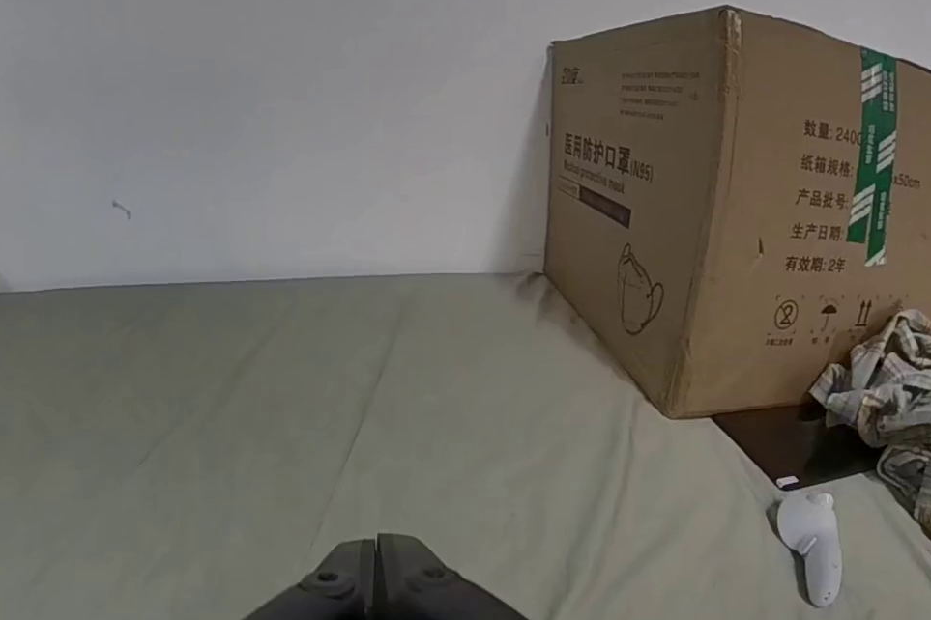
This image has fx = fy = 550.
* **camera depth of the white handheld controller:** 395 millimetres
